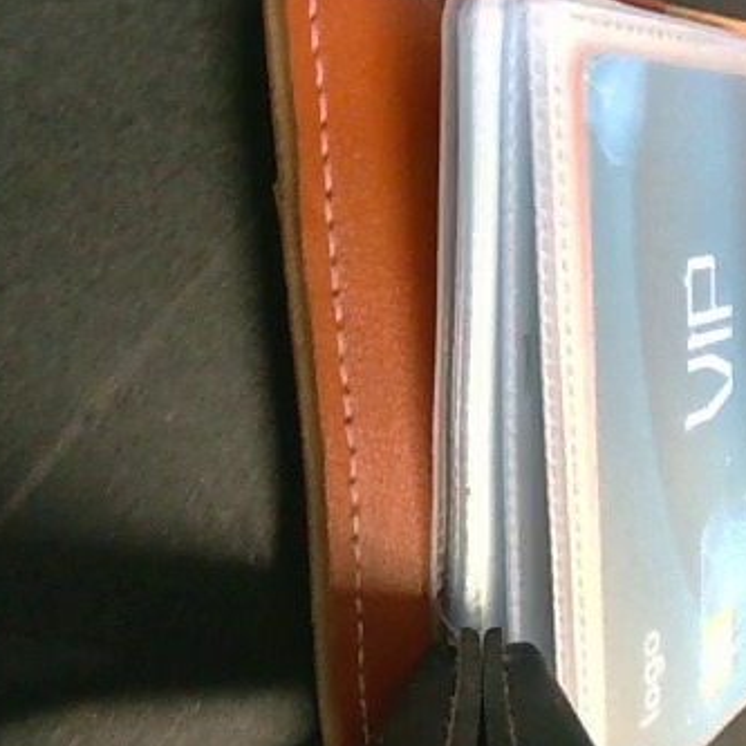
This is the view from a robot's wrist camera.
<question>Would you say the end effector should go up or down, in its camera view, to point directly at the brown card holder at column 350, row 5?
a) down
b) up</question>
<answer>b</answer>
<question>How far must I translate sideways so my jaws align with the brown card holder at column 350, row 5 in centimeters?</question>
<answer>1.2 centimetres left</answer>
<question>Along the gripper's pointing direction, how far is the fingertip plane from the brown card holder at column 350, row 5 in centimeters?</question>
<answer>1.1 centimetres</answer>
